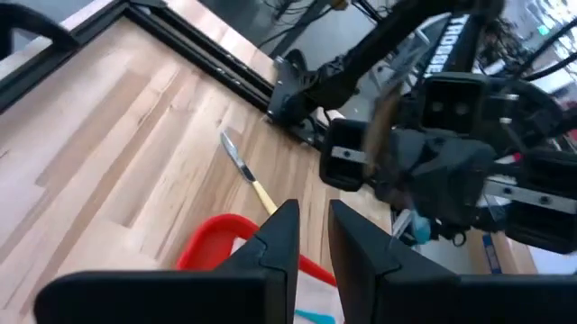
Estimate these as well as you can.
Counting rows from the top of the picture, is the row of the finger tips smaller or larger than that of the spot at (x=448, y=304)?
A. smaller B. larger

A

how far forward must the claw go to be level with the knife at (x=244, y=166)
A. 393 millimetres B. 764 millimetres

A

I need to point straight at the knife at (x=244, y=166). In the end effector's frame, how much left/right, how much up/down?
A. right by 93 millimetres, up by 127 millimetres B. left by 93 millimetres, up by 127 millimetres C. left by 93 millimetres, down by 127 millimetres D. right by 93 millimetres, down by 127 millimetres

C

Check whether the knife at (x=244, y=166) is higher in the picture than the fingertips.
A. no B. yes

B

